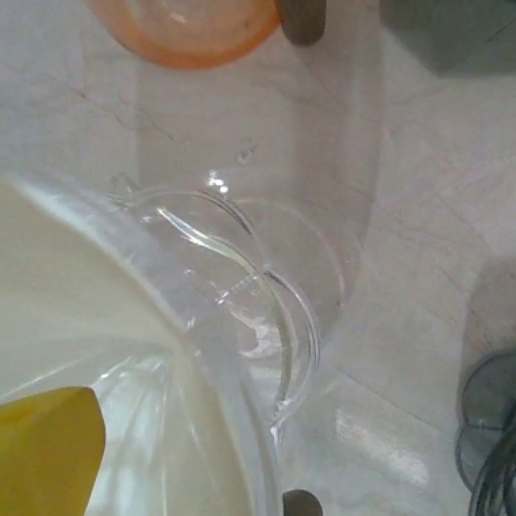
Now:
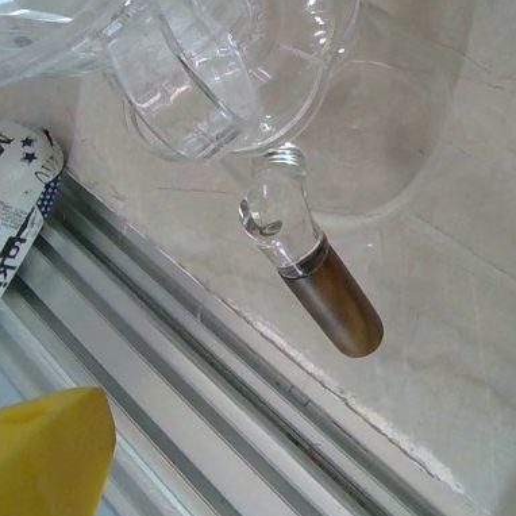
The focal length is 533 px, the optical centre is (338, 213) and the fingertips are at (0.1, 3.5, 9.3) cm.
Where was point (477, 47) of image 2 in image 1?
[385, 194]
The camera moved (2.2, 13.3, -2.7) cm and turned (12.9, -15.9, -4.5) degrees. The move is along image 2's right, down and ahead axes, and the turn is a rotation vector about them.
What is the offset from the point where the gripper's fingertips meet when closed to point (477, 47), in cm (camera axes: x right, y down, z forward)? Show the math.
Match in image 1: (385, 194)
Lens distortion: small
With the camera's turn undone = (385, 194) rotated by (-12.9, 15.9, 4.5) degrees = (541, 329)
Shift in y = 329 - 47 = 282 px
Pixels from centre = 329 - 213 = 116 px
Depth = (focal length × move down - pixels from centre × move ahead) / shift = (533 × 13.3 - 116 × (-2.7)) / 282 = (7088.9 - (-313.2)) / 282 = 7402.1 / 282 = 26.2 cm
Right of the camera = (x - centre x) × depth / focal length = (477 - 338) × 26.2 / 533 = 6.8 cm
Down from the camera = (y - centre y) × depth / focal length = (47 - 213) × 26.2 / 533 = -8.2 cm
Offset = (right, down, depth) - fingertips = (6.8, -8.2, 26.2) - (0.1, 3.5, 9.3) = (6.7, -11.7, 16.9) cm
If I closed now, would that point be between the fingertips? no
